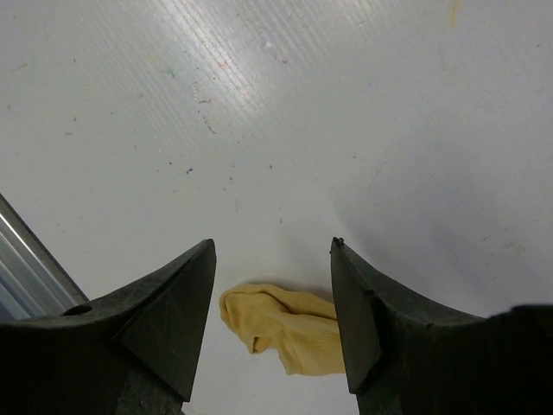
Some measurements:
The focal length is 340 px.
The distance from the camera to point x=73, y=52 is 245 millimetres.
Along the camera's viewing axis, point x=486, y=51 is 179 millimetres out.
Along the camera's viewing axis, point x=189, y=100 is 233 millimetres out.
